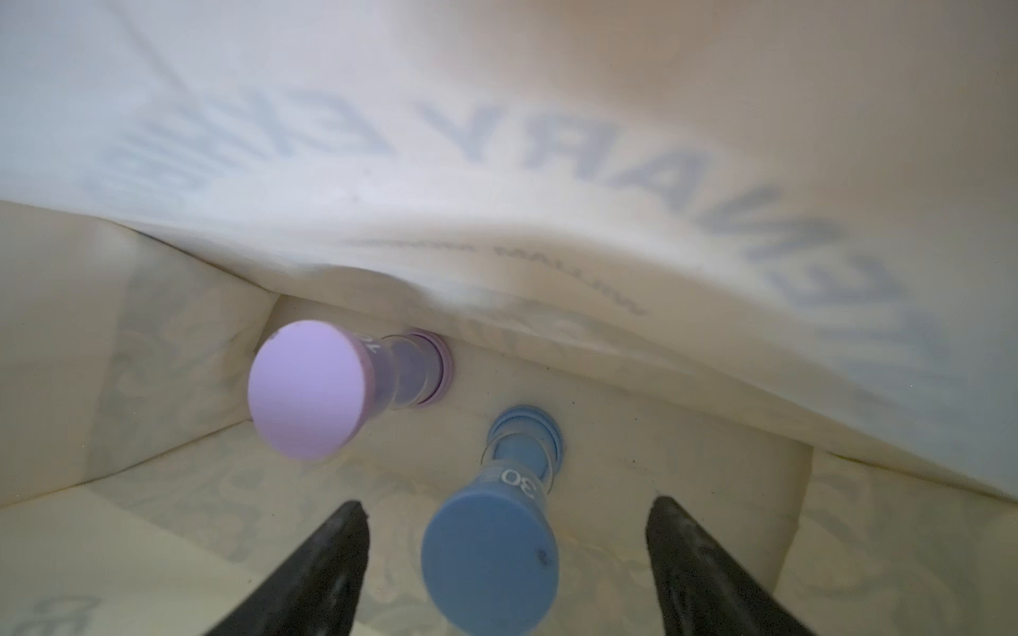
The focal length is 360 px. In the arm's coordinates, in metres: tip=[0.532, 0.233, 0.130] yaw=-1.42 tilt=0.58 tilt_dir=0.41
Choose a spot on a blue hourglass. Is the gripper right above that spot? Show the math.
Blue hourglass: at (491, 555)
Going straight down, the gripper lands at: (518, 493)
Gap right in the picture: about -0.007 m
Gap up in the picture: about -0.016 m
Picture right, in the arm's axes = (cos(yaw), sin(yaw)) = (cos(-1.42), sin(-1.42)) = (0.150, -0.989)
Picture up, in the arm's axes = (-sin(yaw), cos(yaw)) = (0.989, 0.150)
Move = gap right * picture right + gap up * picture up = -0.007 * (0.150, -0.989) + (-0.016) * (0.989, 0.150) = (-0.017, 0.005) m
Target = tip + move = (0.532, 0.233) + (-0.017, 0.005) = (0.515, 0.238) m
Length of the move = sqrt((-0.017)^2 + 0.005^2) = 0.018 m
Lined up (within 0.02 m)? 0.018 < 0.02, so yes
